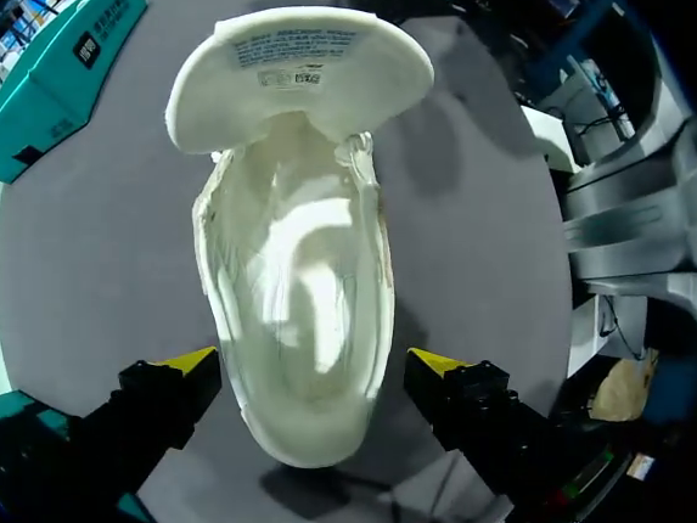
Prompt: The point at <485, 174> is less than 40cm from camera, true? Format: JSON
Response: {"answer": true}

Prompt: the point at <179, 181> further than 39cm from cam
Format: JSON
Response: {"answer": false}

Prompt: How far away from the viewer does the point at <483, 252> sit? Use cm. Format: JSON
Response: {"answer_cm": 22.5}

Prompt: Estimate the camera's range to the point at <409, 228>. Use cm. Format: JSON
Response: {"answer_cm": 21.5}

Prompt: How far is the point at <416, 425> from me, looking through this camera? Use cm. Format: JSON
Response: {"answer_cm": 20.1}

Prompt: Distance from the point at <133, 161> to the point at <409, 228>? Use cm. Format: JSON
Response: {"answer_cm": 28.3}

